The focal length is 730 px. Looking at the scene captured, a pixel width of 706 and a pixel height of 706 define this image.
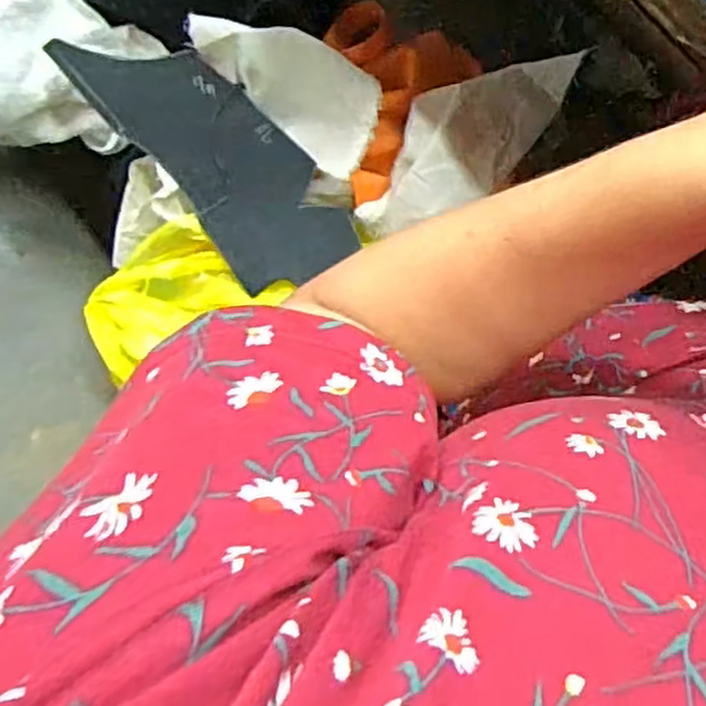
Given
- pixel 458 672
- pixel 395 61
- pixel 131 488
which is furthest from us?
pixel 395 61

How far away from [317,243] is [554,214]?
32.6 centimetres

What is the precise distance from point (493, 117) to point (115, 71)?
26.8 centimetres

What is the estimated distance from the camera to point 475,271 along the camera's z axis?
11.14 inches

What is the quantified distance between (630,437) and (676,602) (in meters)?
0.062

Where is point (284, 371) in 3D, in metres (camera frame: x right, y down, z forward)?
(-0.020, 0.004, 0.263)

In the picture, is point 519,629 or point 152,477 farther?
point 152,477

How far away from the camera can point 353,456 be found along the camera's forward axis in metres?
0.238

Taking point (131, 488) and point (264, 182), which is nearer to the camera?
point (131, 488)

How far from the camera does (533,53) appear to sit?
546 millimetres

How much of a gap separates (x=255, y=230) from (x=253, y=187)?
3.2 centimetres

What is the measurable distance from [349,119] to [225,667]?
1.413ft

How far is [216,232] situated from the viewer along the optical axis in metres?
0.560

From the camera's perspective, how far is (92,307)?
558mm

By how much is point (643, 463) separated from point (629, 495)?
0.058 ft

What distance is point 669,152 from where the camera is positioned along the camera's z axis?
22.2cm

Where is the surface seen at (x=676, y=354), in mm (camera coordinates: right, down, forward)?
(171, 1, 363)

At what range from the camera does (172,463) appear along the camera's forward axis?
226mm

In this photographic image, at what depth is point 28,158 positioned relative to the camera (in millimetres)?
786

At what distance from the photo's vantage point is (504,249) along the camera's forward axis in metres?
0.272

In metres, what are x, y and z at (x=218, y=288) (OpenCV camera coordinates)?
(-0.095, -0.055, 0.584)

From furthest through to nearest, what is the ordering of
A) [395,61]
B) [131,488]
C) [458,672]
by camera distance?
[395,61]
[131,488]
[458,672]

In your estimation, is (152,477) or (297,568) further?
(152,477)
